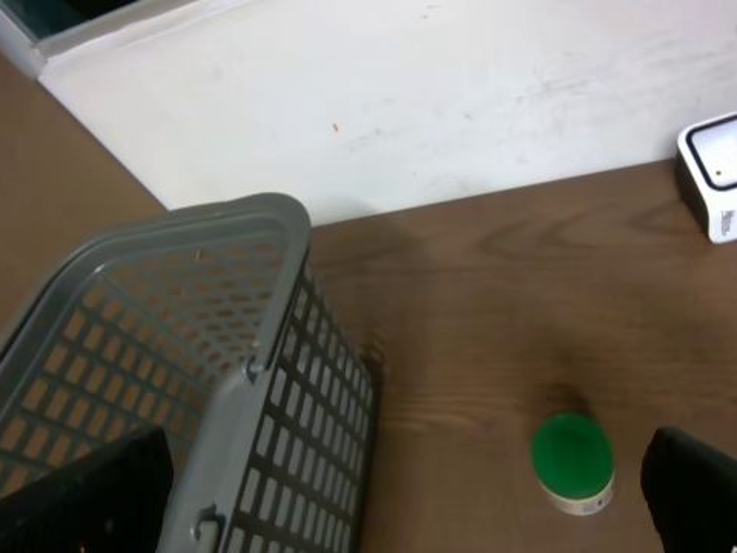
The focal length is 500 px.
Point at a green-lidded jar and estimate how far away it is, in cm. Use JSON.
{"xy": [571, 447], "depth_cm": 41.5}
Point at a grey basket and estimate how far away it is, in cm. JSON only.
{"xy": [175, 332], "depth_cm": 57.8}
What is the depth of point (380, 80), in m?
0.61
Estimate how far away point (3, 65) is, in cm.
61.6
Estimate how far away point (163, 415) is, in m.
0.57
